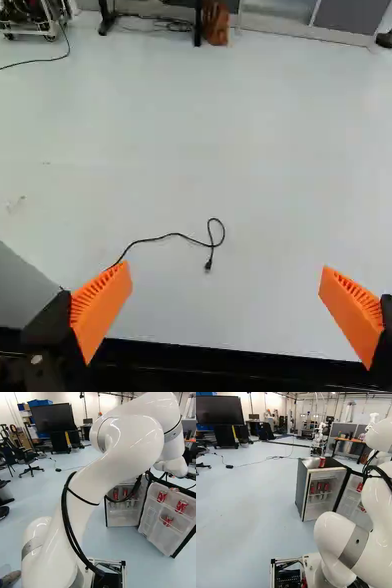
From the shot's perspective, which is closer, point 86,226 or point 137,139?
point 86,226

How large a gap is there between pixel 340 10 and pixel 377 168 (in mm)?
2258

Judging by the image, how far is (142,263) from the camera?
107.7 cm

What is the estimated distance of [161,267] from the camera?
1061 millimetres

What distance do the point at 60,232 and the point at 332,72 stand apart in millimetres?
2769

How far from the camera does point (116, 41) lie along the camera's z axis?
2477 mm

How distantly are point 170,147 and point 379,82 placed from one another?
235.8 centimetres

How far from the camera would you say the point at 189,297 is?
0.976 metres

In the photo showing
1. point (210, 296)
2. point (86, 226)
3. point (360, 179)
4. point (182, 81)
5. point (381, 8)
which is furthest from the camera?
point (381, 8)

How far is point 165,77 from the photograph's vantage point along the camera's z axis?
6.945 feet

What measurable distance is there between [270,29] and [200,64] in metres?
1.270

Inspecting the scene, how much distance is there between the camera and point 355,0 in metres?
2.576

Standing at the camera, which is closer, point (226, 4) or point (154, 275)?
point (154, 275)

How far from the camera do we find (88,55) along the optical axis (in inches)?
88.90

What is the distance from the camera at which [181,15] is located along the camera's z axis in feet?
9.190

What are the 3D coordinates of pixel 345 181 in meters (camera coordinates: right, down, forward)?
(0.962, -0.097, 1.432)

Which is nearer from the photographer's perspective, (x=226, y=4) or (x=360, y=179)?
(x=360, y=179)

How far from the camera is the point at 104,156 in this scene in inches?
59.21

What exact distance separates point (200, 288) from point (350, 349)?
2.193 feet

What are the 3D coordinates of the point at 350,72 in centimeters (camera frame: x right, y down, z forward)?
(162.6, -130.0, 242.7)

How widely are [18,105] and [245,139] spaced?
1.514 meters

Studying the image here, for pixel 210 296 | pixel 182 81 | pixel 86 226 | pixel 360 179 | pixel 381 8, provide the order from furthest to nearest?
pixel 381 8 → pixel 182 81 → pixel 360 179 → pixel 86 226 → pixel 210 296

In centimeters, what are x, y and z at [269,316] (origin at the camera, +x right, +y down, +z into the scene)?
(31.0, 50.9, 92.7)
